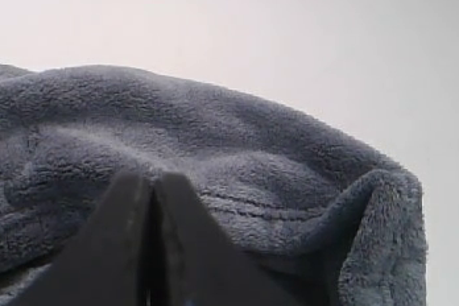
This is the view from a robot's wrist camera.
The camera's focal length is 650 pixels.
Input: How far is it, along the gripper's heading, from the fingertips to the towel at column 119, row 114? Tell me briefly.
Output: 14 centimetres more.
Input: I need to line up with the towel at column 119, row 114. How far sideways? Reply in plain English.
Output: Roughly 1 centimetre to the left for the towel at column 119, row 114.
